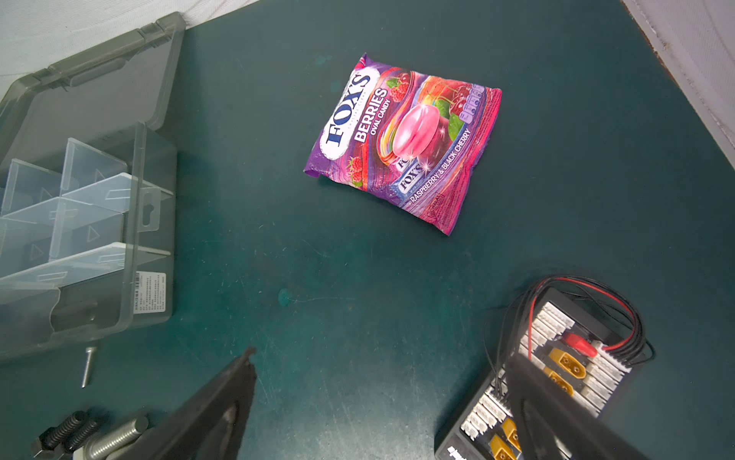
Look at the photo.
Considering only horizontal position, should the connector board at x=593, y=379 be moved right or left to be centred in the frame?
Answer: left
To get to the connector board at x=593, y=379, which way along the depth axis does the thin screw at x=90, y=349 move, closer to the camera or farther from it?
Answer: closer
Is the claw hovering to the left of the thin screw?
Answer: nope
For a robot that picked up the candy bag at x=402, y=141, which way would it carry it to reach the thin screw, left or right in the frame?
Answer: left
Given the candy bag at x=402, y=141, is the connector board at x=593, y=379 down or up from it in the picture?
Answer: down
